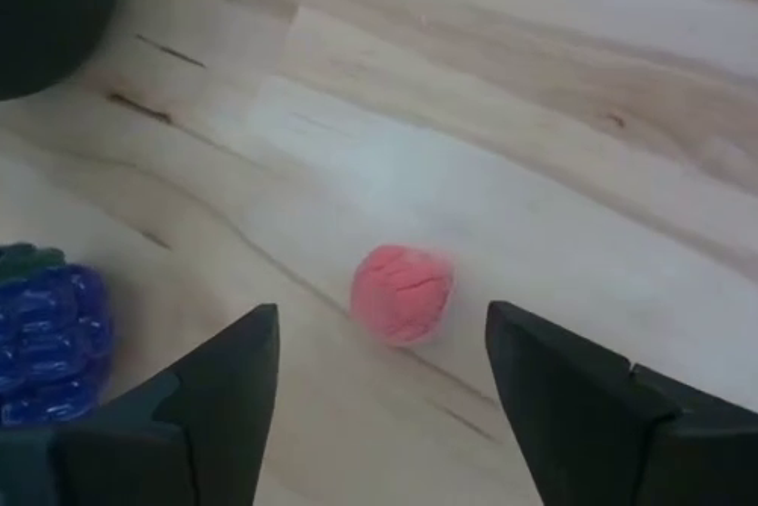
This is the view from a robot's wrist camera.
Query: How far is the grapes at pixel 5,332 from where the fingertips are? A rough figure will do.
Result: 91 mm
